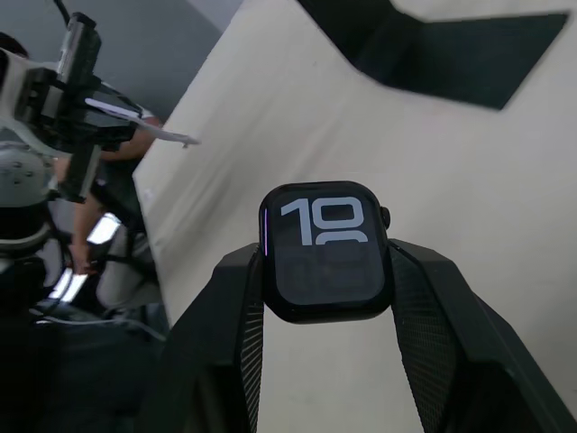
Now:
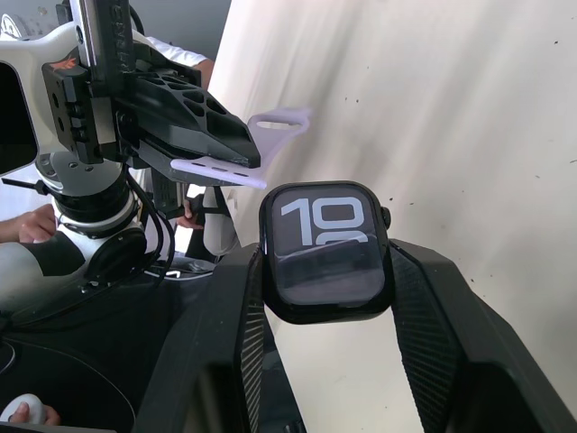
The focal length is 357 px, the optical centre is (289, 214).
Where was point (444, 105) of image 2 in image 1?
hidden
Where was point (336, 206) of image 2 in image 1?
moved
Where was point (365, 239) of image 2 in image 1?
moved
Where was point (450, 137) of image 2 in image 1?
hidden
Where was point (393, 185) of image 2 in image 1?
hidden
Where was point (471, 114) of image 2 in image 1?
hidden
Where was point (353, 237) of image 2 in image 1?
moved
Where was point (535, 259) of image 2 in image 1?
hidden
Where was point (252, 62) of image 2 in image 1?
[202, 134]
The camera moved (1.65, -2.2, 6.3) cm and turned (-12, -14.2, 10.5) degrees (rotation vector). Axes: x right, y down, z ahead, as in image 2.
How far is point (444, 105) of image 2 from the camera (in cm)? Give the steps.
In image 1: hidden, so can't triangulate
Depth ≈ 15.4 cm
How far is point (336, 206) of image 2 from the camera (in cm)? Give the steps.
In image 1: it moved, so can't triangulate
Depth ≈ 10.0 cm
